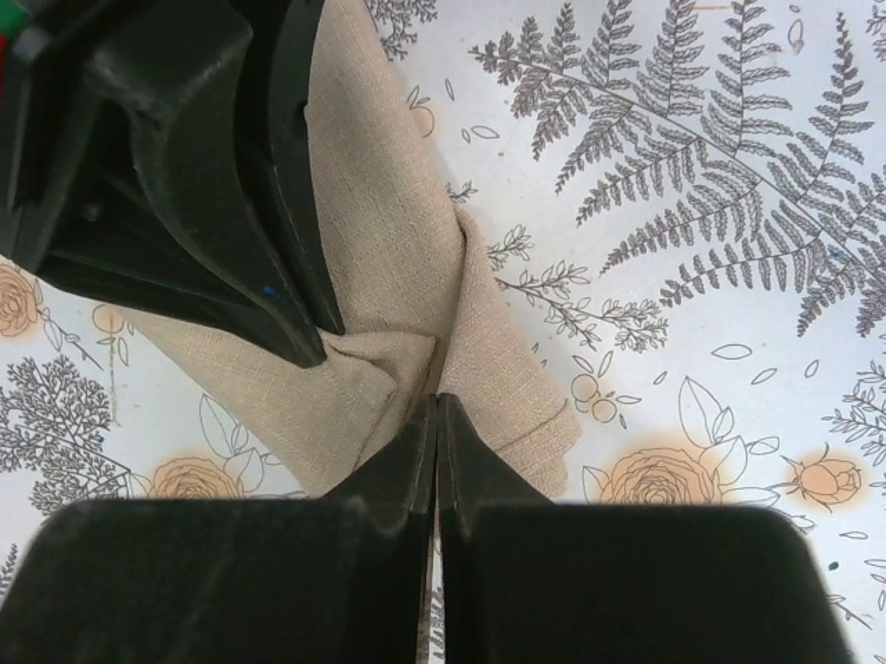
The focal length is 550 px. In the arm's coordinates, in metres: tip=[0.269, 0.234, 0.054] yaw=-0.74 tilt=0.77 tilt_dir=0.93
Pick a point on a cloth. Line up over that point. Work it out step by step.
Cloth: at (425, 317)
Spot straight below the gripper: (452, 379)
Offset right in the picture ≈ -0.008 m
Offset up in the picture ≈ 0.022 m
Picture right, in the arm's axes = (cos(yaw), sin(yaw)) = (cos(-0.74), sin(-0.74)) = (0.738, -0.674)
Picture up, in the arm's axes = (-sin(yaw), cos(yaw)) = (0.674, 0.738)
Move = offset right · picture right + offset up · picture up = -0.008 · (0.738, -0.674) + 0.022 · (0.674, 0.738) = (0.009, 0.022) m
Goal = tip + move = (0.269, 0.234) + (0.009, 0.022) = (0.278, 0.256) m
Length of the move = √(0.009² + 0.022²) = 0.024 m
Lined up already (within 0.02 m)? 0.024 ≥ 0.02, so no
